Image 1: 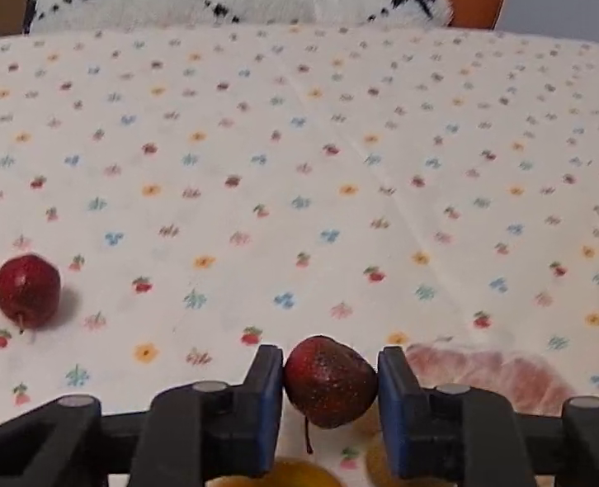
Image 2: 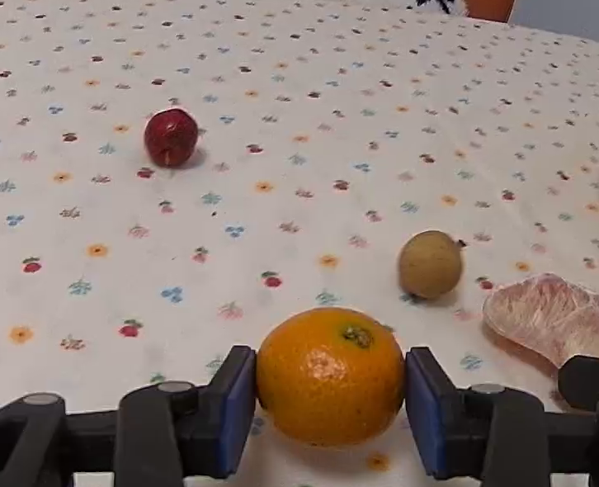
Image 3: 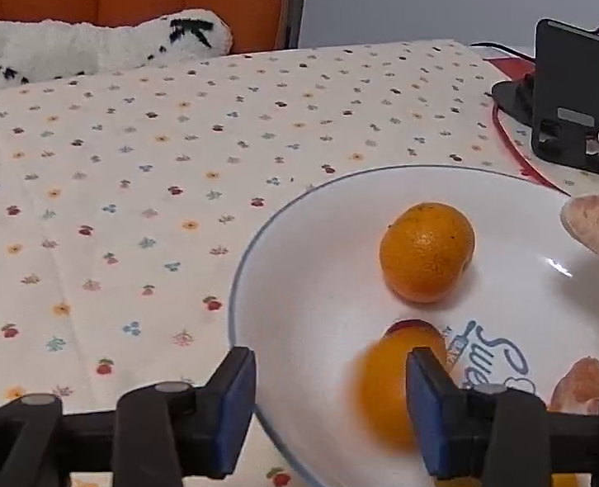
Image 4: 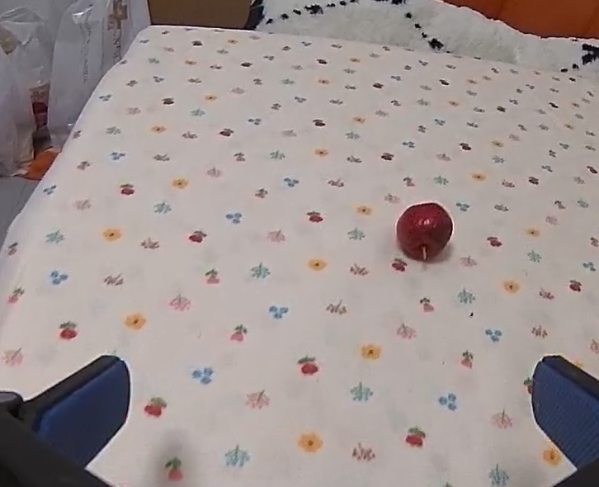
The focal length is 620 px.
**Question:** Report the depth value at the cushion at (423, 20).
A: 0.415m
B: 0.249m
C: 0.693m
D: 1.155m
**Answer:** C: 0.693m

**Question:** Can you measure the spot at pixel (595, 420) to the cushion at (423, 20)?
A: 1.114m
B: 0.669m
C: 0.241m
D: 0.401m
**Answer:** B: 0.669m

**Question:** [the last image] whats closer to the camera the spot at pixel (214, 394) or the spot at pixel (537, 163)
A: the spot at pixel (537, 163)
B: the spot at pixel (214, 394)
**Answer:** B: the spot at pixel (214, 394)

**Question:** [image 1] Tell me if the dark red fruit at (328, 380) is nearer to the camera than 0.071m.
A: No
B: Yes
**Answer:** A: No

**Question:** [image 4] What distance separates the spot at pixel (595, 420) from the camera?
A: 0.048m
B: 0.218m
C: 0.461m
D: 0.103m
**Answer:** D: 0.103m

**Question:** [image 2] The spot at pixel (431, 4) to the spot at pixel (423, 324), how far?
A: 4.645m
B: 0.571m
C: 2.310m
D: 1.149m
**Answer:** B: 0.571m

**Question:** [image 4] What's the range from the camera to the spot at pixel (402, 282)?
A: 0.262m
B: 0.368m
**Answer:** A: 0.262m

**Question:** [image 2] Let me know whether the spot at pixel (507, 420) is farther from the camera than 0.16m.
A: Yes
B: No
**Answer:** B: No

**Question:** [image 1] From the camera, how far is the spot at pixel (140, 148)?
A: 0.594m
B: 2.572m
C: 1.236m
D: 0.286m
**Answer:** D: 0.286m

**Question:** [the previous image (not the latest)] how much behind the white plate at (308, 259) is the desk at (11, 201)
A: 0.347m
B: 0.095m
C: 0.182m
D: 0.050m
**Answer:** D: 0.050m

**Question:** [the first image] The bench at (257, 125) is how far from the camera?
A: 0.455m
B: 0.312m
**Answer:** B: 0.312m

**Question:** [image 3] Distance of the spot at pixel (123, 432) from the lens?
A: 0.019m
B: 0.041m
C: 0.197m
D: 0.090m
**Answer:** D: 0.090m

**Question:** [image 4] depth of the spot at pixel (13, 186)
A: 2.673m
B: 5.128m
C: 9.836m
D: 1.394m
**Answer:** D: 1.394m

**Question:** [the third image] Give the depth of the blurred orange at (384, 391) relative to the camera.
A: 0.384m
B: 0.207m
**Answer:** B: 0.207m

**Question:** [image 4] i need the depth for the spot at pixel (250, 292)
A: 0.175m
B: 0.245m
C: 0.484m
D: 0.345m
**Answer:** B: 0.245m

